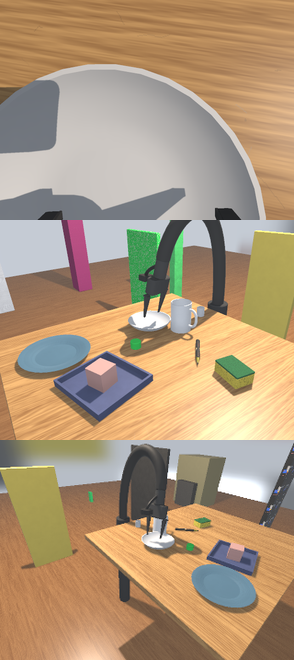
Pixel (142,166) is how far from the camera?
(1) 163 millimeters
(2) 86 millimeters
1
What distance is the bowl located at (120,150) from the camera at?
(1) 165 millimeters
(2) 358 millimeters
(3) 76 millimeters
1
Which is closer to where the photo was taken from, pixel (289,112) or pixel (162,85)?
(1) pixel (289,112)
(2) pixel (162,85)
2
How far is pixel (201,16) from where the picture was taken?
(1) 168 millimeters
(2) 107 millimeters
1
